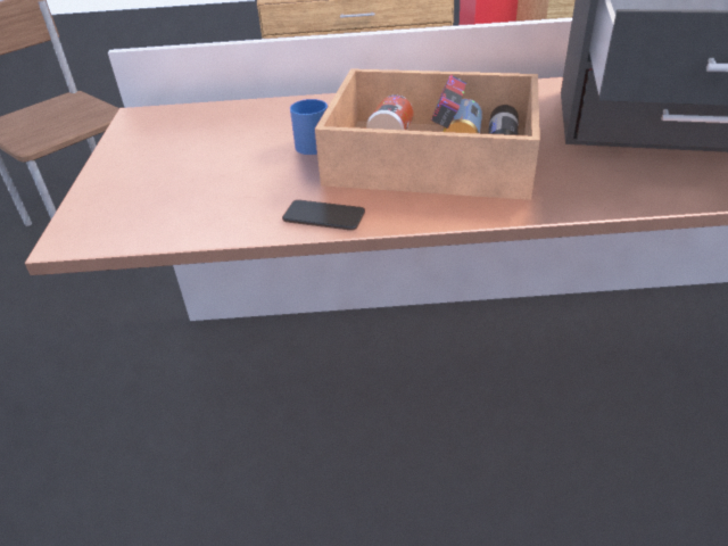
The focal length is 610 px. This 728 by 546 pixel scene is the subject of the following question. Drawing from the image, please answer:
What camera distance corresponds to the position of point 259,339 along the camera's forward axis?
79.29 inches

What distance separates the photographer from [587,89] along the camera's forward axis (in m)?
1.196

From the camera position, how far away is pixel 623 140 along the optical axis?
124.5cm

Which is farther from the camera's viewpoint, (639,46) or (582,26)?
(582,26)

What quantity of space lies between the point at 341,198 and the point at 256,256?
206mm

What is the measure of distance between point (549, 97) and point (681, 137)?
0.350 m

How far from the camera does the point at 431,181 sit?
114.7cm

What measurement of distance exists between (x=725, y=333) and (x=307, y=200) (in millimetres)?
1506

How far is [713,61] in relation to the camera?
0.945m

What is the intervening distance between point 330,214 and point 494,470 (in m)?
0.884

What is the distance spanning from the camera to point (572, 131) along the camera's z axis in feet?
4.156

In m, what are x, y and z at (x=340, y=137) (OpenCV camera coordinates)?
(-0.043, -0.250, 1.128)

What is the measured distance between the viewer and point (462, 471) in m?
1.599

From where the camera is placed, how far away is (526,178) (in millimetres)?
1103

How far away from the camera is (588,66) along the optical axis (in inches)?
46.50

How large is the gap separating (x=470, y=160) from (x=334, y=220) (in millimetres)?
265

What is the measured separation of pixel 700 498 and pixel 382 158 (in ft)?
3.807

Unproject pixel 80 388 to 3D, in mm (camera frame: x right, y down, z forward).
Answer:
(-874, 355, 1884)

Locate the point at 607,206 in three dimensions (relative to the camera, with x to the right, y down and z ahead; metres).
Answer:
(0.435, -0.119, 1.100)
